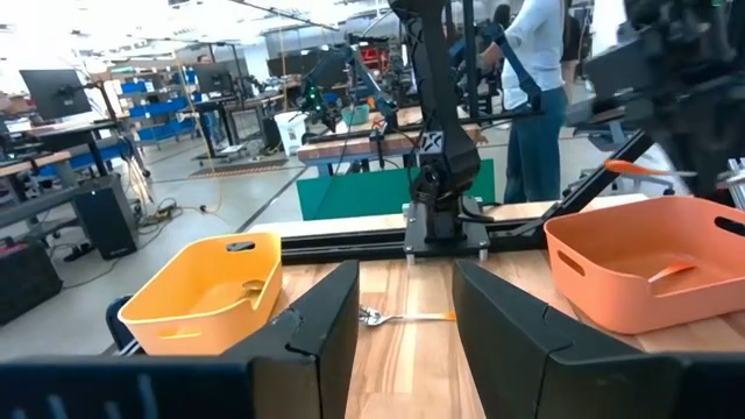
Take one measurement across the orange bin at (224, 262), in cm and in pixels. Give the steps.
Physical span ≈ 21.2 cm
Opposite edges: (145, 350), (279, 241)
Span in pixels = √((279 - 145)² + (350 - 241)²) = 173 px
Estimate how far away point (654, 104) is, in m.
0.285
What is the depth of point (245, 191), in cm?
421.4
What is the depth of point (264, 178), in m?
4.635
